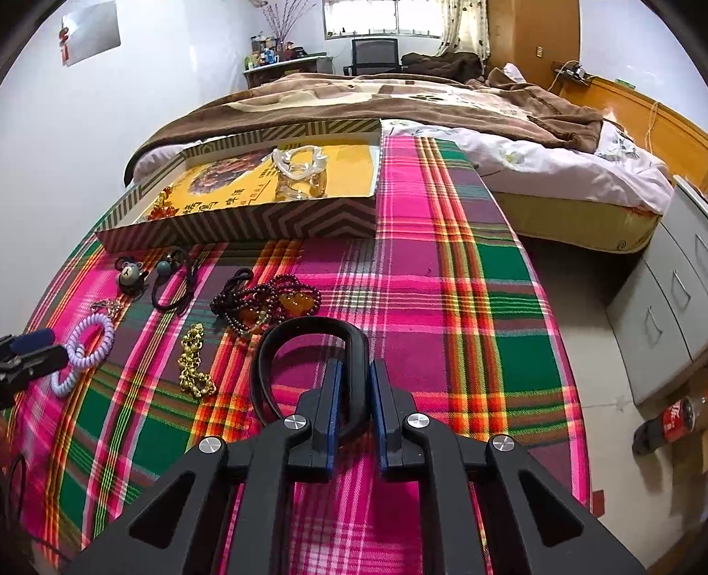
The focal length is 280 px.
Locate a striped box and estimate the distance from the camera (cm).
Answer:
[265,222], 19.6 cm

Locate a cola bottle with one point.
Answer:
(670, 420)

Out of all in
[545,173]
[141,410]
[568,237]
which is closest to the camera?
[141,410]

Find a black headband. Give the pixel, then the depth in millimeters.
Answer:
(306,325), 141 millimeters

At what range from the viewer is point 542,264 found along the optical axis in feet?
2.92

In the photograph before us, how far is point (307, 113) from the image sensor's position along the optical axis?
70.4cm

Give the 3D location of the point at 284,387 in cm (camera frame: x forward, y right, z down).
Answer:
(12.9, -3.5, 5.0)

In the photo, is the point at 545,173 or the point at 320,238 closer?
the point at 320,238

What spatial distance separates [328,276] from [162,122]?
6.316ft

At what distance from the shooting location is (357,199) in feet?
0.58

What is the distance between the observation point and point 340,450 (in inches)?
4.20

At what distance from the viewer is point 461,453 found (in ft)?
0.19

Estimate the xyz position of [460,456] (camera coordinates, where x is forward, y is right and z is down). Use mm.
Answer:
(57, 27, 43)

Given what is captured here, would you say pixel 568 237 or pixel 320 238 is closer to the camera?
pixel 320 238

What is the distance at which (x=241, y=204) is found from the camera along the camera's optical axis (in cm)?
25.1

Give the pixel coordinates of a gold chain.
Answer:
(193, 366)

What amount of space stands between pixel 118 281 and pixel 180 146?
2.255 ft

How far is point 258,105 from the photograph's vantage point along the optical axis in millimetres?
809

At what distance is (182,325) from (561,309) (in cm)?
101.4

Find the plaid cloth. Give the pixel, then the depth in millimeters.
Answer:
(445, 312), 154 millimeters

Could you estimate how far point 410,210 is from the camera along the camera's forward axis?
0.742 ft

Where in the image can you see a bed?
(445, 100)

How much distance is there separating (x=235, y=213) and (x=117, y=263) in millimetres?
170
